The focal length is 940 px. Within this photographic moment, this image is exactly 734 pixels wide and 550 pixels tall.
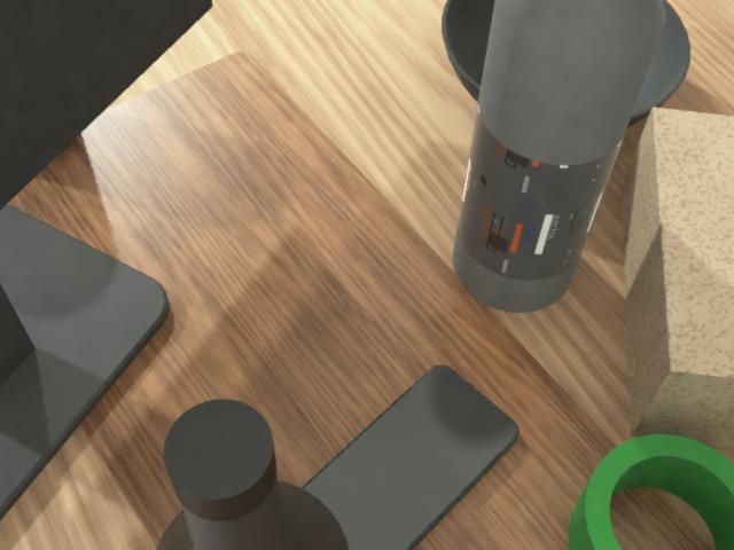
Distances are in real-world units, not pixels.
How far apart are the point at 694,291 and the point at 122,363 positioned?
36.0 cm

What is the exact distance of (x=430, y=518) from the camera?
0.55 meters

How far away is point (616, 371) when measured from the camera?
2.041 feet

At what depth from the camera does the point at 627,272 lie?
2.156 ft

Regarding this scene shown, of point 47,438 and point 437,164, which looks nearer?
point 47,438

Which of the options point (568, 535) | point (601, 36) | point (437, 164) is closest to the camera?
point (601, 36)

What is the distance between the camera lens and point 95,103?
599mm

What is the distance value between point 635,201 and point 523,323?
121 mm

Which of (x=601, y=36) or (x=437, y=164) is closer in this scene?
(x=601, y=36)

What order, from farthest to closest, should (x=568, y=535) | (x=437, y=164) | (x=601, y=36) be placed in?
(x=437, y=164), (x=568, y=535), (x=601, y=36)

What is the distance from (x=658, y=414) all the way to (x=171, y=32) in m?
0.41

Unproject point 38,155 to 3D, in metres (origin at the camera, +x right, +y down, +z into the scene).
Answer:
(-0.197, -0.072, 0.571)

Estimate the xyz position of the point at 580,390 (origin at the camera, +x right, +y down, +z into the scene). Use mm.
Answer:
(142, 76, 614)

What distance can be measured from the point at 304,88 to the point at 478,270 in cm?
23.9

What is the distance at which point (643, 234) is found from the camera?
0.62 metres

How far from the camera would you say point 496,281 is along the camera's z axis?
0.62 metres

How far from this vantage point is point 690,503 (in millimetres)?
566

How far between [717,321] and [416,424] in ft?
0.63

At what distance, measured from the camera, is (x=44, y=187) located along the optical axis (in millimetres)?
698

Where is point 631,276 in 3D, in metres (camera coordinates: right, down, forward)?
(0.184, 0.001, 0.645)

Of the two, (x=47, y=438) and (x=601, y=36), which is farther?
(x=47, y=438)

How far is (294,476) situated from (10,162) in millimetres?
249

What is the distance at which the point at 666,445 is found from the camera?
539mm
